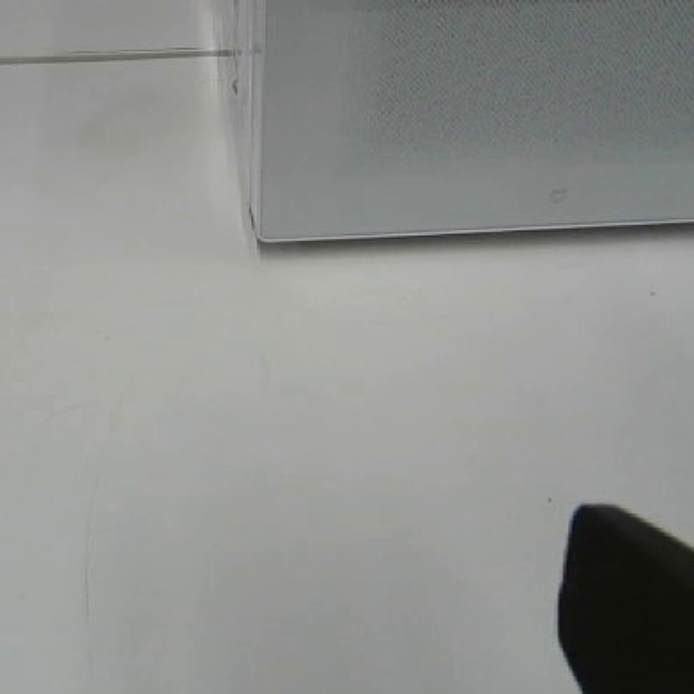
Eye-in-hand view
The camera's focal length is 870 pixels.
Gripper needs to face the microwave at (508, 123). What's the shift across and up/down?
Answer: Correction is 6.4 inches right and 1.5 inches up.
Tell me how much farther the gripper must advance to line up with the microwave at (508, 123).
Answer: 15.4 inches ahead.
